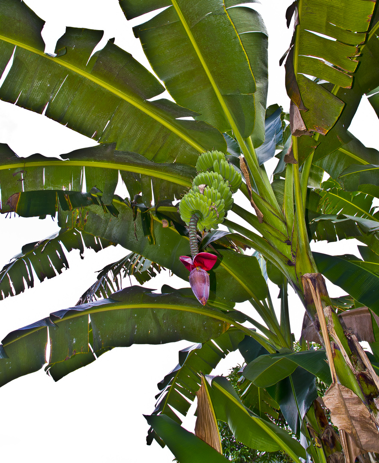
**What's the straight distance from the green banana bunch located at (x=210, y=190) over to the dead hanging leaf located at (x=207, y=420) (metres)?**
About 1.19 m

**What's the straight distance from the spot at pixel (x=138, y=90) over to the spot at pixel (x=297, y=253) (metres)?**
About 1.41 m

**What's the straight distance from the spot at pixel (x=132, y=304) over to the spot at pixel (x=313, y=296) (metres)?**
About 1.36 m

